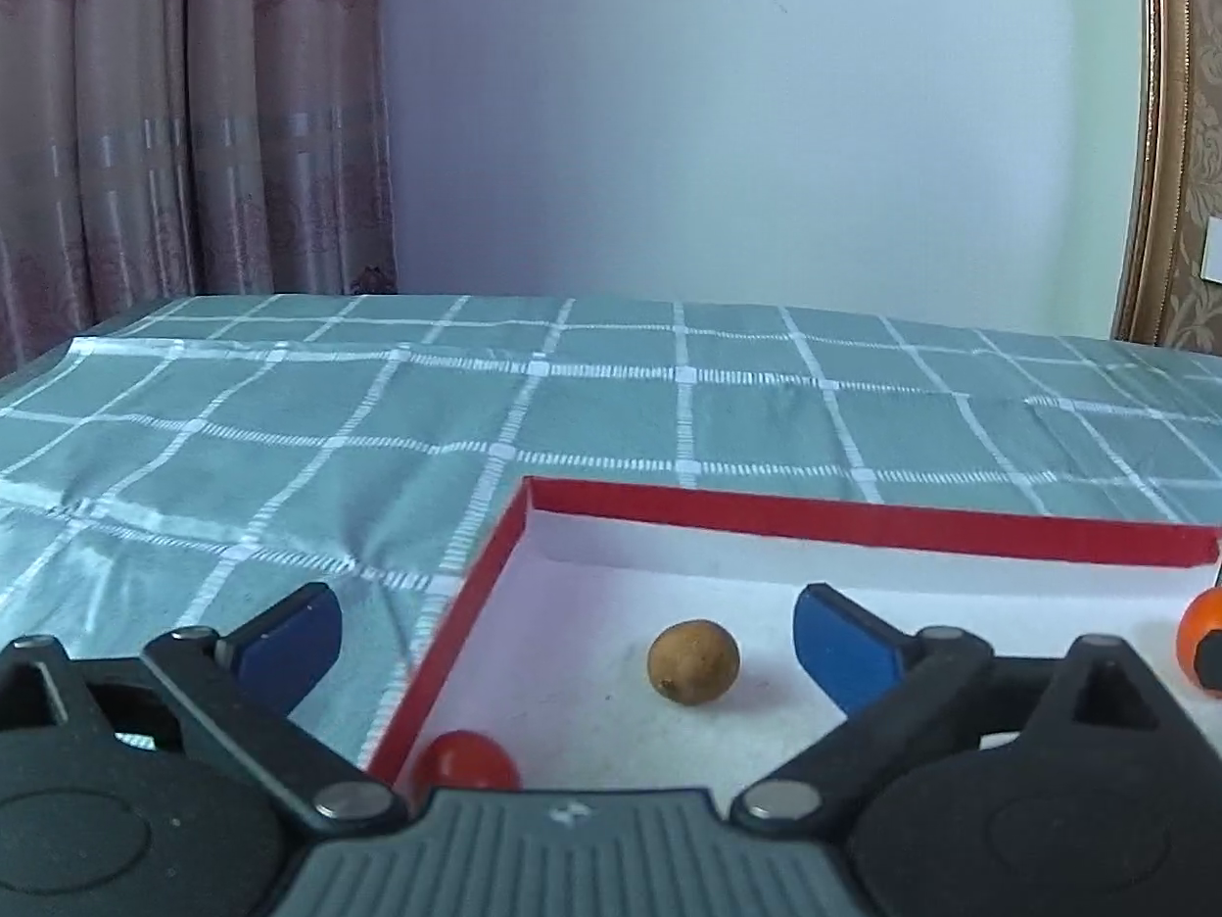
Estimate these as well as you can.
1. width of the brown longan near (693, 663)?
2.8 cm.
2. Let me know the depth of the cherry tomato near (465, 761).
16.3 cm.
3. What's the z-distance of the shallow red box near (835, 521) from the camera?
25.2 cm.
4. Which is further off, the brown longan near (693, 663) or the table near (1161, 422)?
The table.
